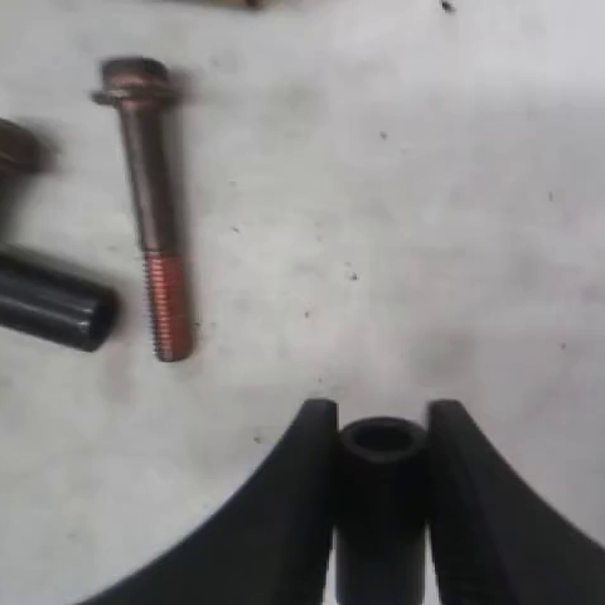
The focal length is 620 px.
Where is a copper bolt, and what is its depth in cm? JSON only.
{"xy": [151, 203], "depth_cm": 15.3}
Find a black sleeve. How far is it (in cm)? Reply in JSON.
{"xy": [382, 506], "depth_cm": 10.1}
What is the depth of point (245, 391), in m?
0.167
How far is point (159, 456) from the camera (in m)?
0.168
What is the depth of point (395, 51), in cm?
15.8
